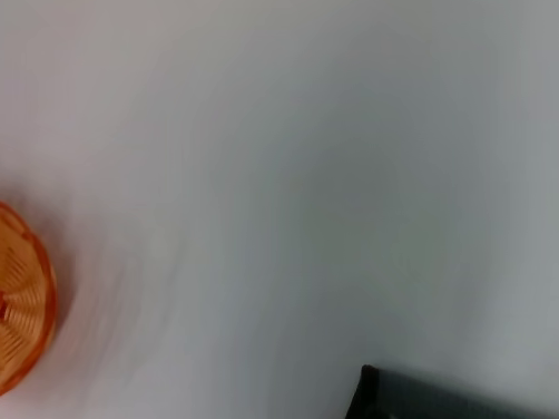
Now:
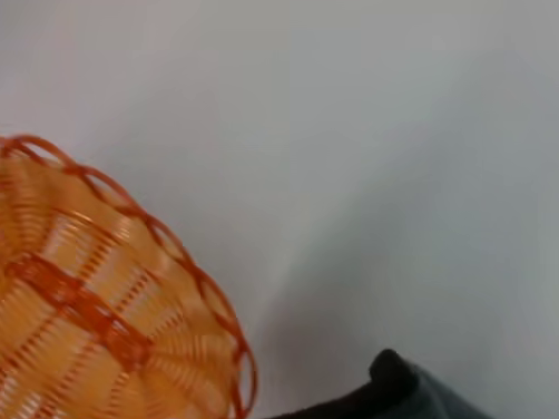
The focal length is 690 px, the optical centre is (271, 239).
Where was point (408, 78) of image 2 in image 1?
out of view
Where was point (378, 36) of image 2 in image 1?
out of view
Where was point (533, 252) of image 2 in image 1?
[443, 146]
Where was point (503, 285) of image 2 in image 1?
[417, 188]
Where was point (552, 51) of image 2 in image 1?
out of view
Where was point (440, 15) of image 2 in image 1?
out of view
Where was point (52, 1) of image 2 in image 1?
out of view
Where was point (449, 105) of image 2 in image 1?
out of view
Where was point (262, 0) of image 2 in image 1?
out of view
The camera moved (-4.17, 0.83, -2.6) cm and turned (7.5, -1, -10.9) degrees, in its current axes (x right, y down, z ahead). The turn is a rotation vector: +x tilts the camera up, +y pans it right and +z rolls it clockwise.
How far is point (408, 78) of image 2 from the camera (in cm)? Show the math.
Same point in image 1: out of view, so can't triangulate
Depth by eye: about 36.3 cm
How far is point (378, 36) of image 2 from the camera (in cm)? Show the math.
Same point in image 1: out of view, so can't triangulate
Depth by eye: about 37.0 cm
